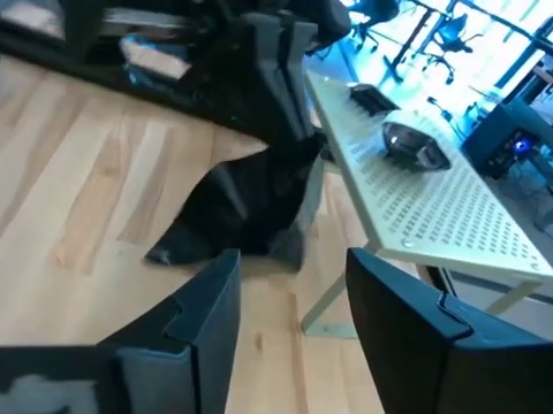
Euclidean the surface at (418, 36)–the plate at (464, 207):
471 cm
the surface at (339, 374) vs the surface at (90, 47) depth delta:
24 cm
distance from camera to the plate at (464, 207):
42 cm
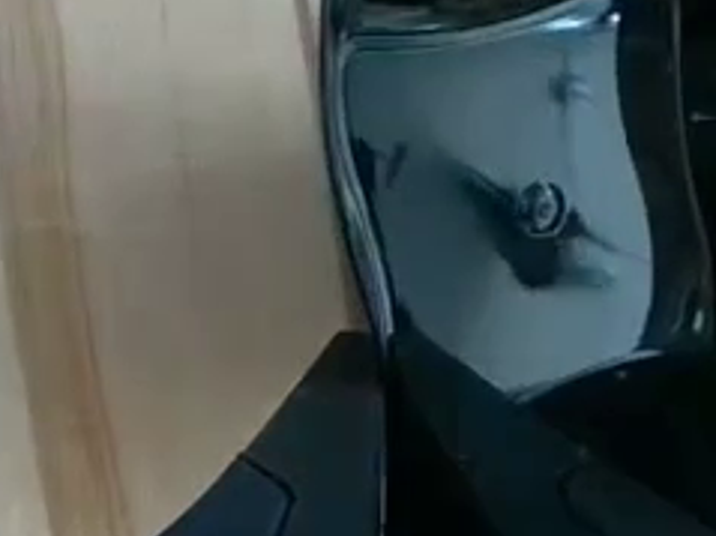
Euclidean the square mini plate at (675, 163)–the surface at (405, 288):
5 cm
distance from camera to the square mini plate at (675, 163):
14 cm
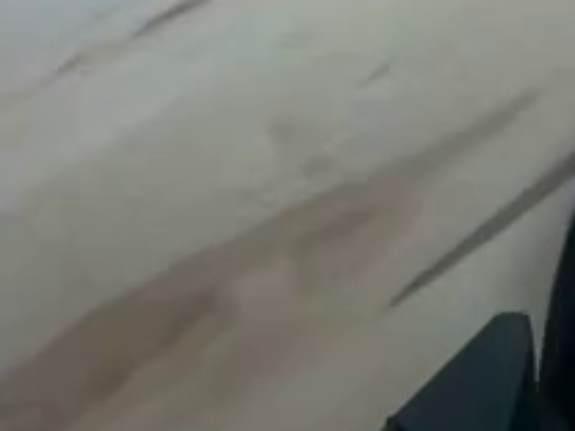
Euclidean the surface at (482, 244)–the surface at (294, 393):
3 cm
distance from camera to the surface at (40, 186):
14 cm
